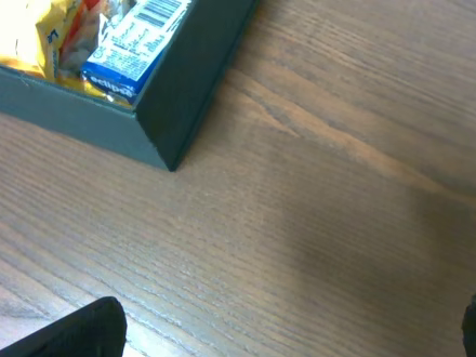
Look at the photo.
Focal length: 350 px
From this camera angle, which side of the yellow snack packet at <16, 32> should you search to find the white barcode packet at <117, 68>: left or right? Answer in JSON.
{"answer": "right"}
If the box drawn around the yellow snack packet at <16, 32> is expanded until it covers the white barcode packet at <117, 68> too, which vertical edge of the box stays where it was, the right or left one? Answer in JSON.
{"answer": "left"}
